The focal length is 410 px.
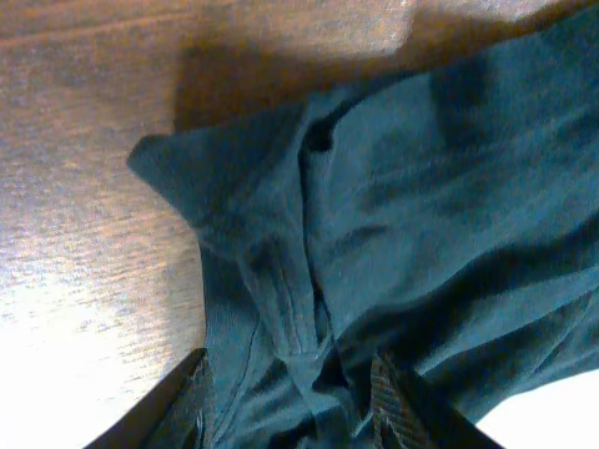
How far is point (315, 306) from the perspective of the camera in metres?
0.143

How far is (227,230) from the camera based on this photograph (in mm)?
125

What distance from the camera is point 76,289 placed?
0.135m

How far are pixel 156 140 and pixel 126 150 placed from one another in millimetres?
11

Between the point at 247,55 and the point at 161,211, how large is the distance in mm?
55

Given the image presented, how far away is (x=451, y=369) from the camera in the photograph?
0.591 ft

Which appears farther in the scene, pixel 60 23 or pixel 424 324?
pixel 424 324

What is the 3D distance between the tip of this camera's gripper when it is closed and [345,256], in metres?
0.054

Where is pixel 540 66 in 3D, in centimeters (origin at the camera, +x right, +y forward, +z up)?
(7.6, 12.7, 5.0)

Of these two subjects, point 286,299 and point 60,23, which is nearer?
point 60,23

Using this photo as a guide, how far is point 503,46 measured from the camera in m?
0.123

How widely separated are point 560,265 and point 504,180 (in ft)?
0.154

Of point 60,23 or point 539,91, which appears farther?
point 539,91

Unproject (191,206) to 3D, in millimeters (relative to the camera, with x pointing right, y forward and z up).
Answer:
(-32, 121, 5)

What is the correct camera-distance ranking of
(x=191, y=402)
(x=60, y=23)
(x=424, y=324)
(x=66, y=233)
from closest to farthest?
(x=191, y=402) < (x=60, y=23) < (x=66, y=233) < (x=424, y=324)

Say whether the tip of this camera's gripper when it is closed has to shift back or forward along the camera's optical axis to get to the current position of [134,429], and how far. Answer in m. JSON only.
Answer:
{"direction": "back", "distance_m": 0.036}

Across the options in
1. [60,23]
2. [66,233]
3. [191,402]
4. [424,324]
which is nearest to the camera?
[191,402]

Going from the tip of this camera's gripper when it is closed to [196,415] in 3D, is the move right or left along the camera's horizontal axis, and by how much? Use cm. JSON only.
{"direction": "left", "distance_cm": 1.8}

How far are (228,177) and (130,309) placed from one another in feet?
0.210

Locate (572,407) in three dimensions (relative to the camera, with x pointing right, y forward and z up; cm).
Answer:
(16.0, 23.7, -10.7)

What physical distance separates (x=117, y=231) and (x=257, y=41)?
72 millimetres

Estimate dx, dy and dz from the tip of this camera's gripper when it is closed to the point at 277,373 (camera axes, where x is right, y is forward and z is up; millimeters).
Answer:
(-7, 66, -25)

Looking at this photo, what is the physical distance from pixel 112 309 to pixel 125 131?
6.4cm

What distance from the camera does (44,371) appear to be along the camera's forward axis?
0.148 m

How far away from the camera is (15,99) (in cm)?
10.6

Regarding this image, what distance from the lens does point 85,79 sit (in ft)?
0.352

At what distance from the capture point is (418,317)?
6.35 inches
